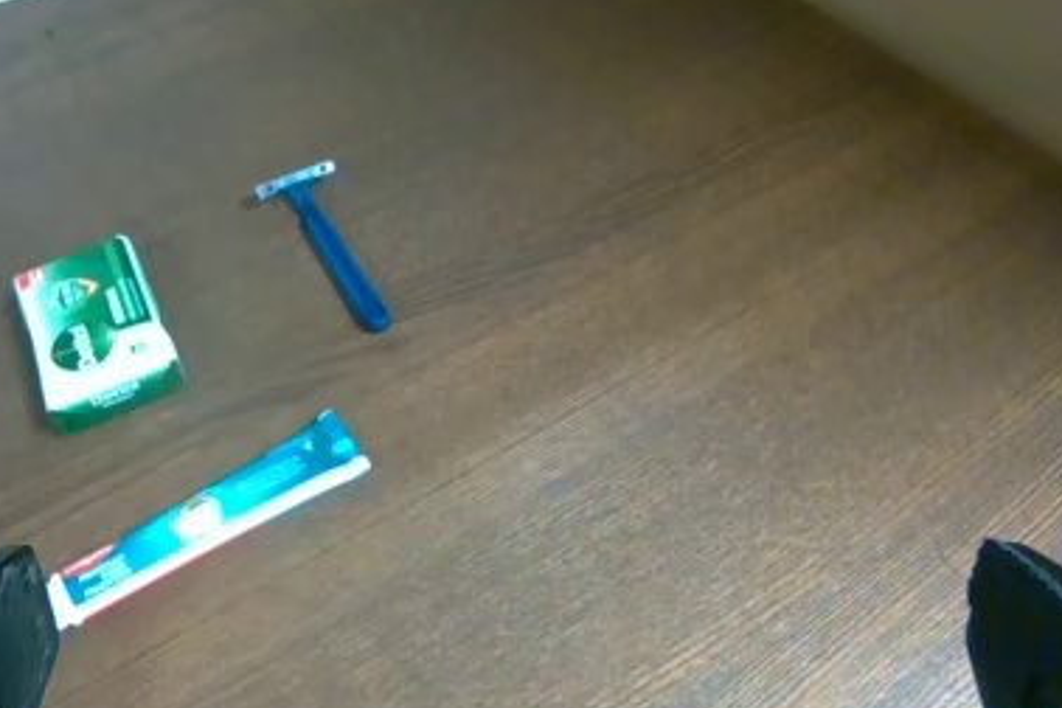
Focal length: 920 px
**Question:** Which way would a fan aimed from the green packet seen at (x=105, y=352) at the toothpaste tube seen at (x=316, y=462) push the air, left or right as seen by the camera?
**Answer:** right

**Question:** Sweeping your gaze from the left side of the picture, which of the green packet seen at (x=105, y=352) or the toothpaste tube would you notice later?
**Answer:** the toothpaste tube

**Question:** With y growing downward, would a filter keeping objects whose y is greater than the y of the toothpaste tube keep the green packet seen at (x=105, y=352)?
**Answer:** no

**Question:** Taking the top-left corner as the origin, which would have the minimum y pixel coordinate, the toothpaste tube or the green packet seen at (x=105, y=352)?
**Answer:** the green packet

